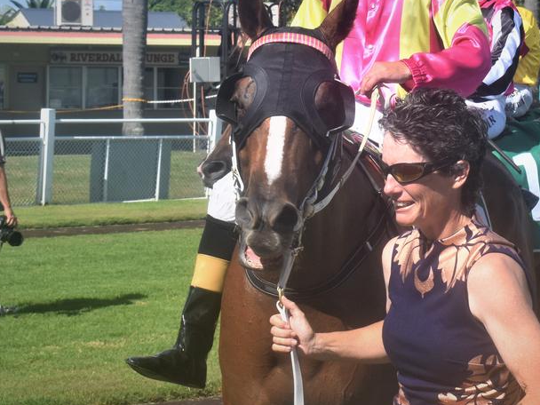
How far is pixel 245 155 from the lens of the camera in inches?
118

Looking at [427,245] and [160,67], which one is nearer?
[427,245]

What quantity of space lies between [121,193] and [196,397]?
35.0ft

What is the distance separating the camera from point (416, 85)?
11.1 feet

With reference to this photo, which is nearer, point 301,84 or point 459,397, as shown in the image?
point 459,397

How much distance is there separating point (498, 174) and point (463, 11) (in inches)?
30.9

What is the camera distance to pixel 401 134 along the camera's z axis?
261 centimetres

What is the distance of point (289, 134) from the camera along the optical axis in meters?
2.94

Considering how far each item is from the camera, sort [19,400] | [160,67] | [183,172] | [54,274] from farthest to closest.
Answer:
[160,67] > [183,172] > [54,274] > [19,400]

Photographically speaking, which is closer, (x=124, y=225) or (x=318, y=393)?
(x=318, y=393)

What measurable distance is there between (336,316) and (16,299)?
689 cm

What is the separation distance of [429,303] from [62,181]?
597 inches

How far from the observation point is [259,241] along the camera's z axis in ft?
8.97

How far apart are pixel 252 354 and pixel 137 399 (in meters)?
3.57

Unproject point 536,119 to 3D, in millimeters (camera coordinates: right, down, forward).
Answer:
(1546, -482, 5933)

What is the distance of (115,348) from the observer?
7960 mm

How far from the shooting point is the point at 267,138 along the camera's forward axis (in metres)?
2.92

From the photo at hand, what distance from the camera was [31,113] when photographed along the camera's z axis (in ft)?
109

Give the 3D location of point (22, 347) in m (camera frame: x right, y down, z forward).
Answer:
(-1.89, 1.11, 7.99)

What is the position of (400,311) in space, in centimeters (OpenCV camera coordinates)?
(34, 29, 271)

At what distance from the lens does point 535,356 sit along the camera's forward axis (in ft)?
7.80

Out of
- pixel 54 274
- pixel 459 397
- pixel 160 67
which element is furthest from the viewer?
pixel 160 67

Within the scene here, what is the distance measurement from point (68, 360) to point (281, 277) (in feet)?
16.3
